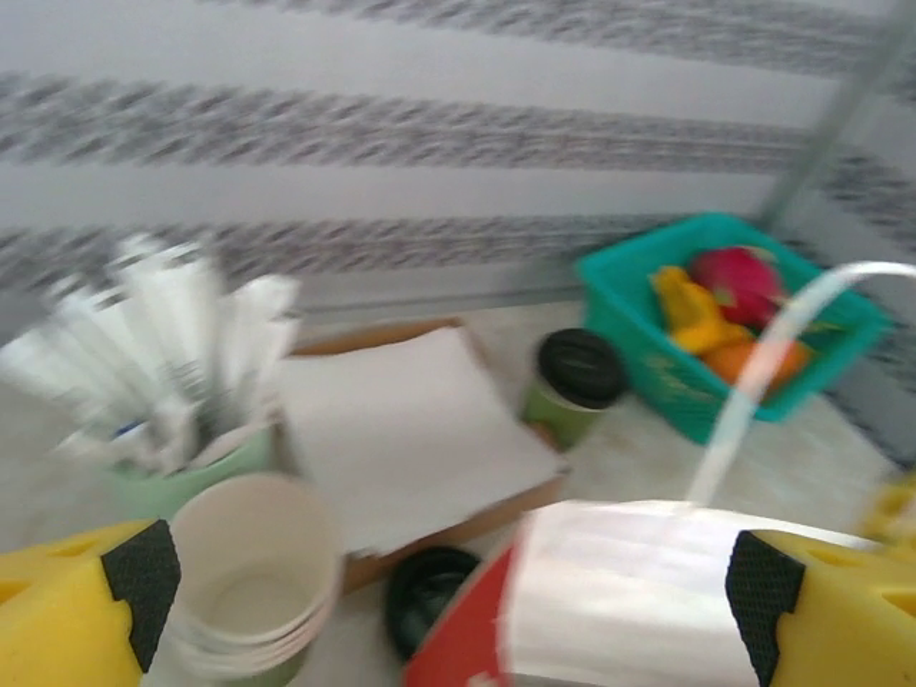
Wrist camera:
Input: With respect to the teal basket @ (x=669, y=378), where is the cardboard box @ (x=364, y=568) in depth from the camera: farther or closer?
Output: Closer.
Input: Quick one: in the image, is the cardboard box @ (x=364, y=568) down or up from the teal basket @ (x=669, y=378)?
Output: Down.
Input: Which horizontal direction must the teal basket @ (x=669, y=378) itself travel to be centred in the picture?
Output: Left.
Input: To place the cardboard box @ (x=364, y=568) at the black lid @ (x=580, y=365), which direction across the image would it travel, left or right?
Output: Right.
Input: Tell me if the black lid is up or down from the cardboard box @ (x=364, y=568) in this photo.
Output: Up.
Input: Is the black lid wider than a width of 2 in? True or false?
Output: True.
